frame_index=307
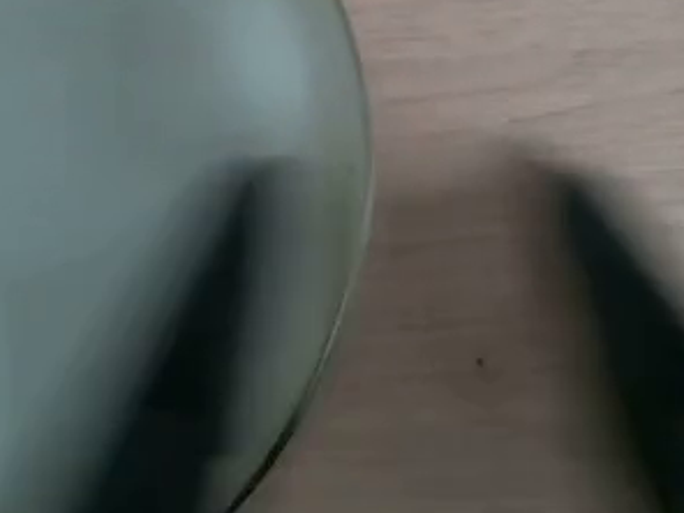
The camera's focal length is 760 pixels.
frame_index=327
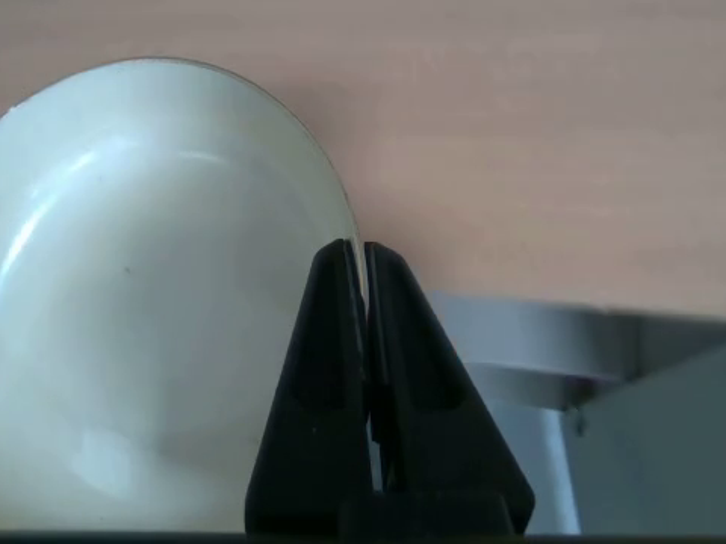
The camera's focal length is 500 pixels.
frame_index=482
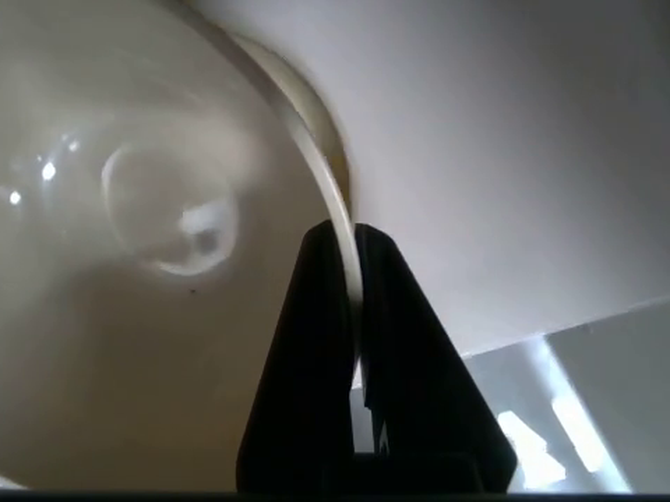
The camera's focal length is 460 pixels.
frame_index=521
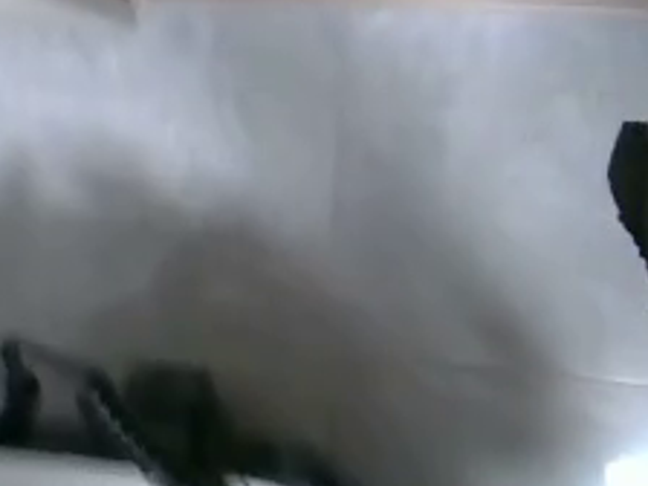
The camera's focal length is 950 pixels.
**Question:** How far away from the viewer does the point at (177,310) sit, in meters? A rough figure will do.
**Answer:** 0.76 meters

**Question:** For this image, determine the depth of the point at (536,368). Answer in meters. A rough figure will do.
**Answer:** 0.75 meters

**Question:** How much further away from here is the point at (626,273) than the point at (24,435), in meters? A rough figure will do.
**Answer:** 0.22 meters

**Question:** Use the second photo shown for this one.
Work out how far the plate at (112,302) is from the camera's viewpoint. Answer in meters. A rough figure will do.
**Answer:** 0.20 meters

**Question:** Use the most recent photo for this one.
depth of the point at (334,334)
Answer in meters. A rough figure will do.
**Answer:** 0.76 meters

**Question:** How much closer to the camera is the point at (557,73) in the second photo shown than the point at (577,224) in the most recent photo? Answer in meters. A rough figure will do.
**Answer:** 0.44 meters

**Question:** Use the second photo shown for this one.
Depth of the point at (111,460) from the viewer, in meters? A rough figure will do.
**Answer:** 0.18 meters

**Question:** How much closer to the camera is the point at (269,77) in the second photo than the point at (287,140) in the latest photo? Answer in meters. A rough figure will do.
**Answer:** 0.43 meters

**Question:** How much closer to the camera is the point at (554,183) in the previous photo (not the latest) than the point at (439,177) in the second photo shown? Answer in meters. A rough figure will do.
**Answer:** 0.09 meters

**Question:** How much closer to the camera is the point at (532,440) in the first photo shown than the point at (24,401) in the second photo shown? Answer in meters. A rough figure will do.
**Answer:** 0.06 meters

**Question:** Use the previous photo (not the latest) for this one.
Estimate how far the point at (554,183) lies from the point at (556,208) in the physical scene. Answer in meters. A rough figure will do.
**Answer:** 0.01 meters

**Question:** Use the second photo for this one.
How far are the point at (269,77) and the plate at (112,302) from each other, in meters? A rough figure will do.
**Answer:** 0.18 meters

